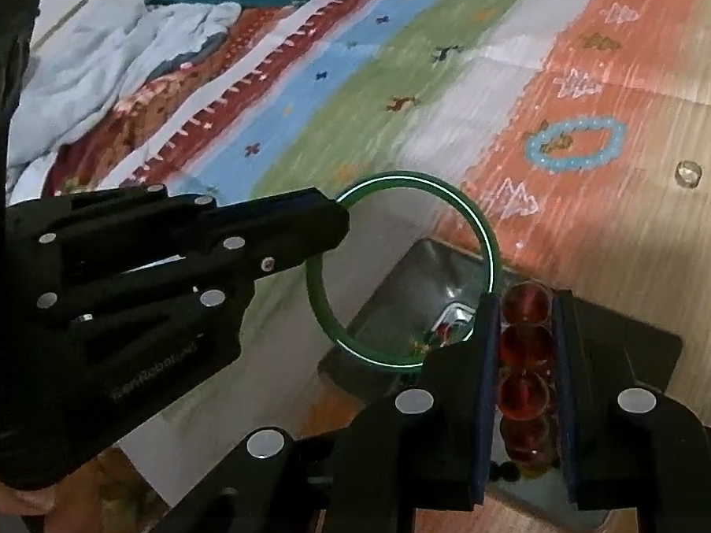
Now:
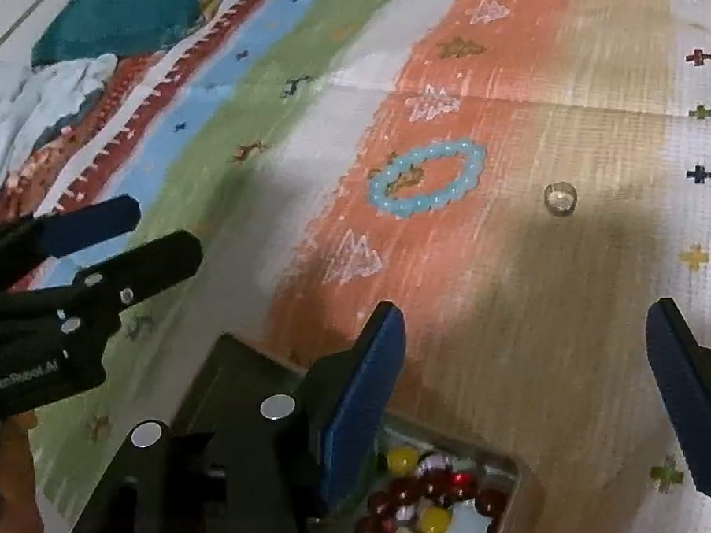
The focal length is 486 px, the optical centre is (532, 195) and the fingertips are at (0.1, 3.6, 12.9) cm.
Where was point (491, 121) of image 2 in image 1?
[630, 106]
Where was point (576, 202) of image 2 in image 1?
[700, 178]
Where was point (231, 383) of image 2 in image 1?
[414, 283]
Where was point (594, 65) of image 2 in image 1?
out of view
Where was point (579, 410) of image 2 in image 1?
[699, 336]
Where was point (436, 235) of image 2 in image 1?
[586, 190]
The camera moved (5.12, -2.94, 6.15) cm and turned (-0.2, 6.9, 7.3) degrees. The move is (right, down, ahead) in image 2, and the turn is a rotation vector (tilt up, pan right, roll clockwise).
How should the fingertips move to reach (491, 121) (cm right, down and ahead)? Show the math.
In image 1: (630, 106)
Lens distortion: small
Corrected for the turn = (630, 106) rotated by (0.2, -6.9, -7.3) degrees = (559, 98)
Disparity in x = 559 - 491 = 68 px
Pixels from centre = 559 - 532 = 27 px
Depth = (focal length · move right - pixels from centre · move ahead) / disparity = (486 · 5.12 - 27 · 6.15) / 68 = (2488.32 - 166.05) / 68 = 2322.27 / 68 = 34.2 cm
Right of the camera = (x - centre x) · depth / focal length = (491 - 532) · 34.2 / 486 = -2.9 cm
Down from the camera = (y - centre y) · depth / focal length = (121 - 195) · 34.2 / 486 = -5.2 cm
Offset = (right, down, depth) - fingertips = (-2.9, -5.2, 34.2) - (0.1, 3.6, 12.9) = (-3.0, -8.8, 21.3) cm
If I closed now, would that point be between the fingertips? no
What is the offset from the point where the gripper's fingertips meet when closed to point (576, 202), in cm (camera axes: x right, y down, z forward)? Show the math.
In image 1: (700, 178)
Lens distortion: too large to triangulate
Estimated depth ≈ 27.9 cm
Right of the camera = (x - centre x) · depth / focal length = (576 - 532) · 27.9 / 486 = 2.5 cm
Down from the camera = (y - centre y) · depth / focal length = (202 - 195) · 27.9 / 486 = 0.4 cm
Offset = (right, down, depth) - fingertips = (2.5, 0.4, 27.9) - (0.1, 3.6, 12.9) = (2.4, -3.2, 15.0) cm
If I closed now, would that point be between the fingertips? no
